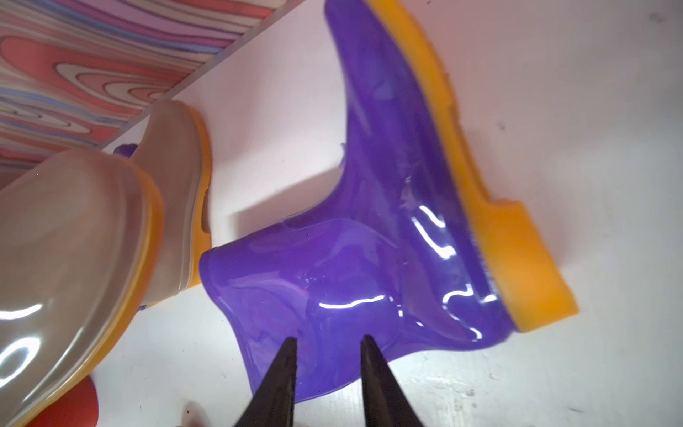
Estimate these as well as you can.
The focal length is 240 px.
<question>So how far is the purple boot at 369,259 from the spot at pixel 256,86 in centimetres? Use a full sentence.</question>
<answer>The distance of the purple boot at 369,259 from the spot at pixel 256,86 is about 24.4 centimetres.</answer>
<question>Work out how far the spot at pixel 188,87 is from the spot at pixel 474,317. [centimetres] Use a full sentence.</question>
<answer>The estimated distance from the spot at pixel 474,317 to the spot at pixel 188,87 is 43.7 centimetres.</answer>
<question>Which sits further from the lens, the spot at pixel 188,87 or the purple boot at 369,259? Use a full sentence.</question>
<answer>From the camera's viewpoint, the farther of the purple boot at 369,259 and the spot at pixel 188,87 is the spot at pixel 188,87.</answer>
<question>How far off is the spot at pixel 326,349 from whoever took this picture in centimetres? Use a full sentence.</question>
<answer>Along the camera's viewing axis, the spot at pixel 326,349 is 19.2 centimetres out.</answer>
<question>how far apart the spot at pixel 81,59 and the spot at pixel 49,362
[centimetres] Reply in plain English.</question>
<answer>Straight-line distance, the spot at pixel 81,59 to the spot at pixel 49,362: 41.5 centimetres.</answer>
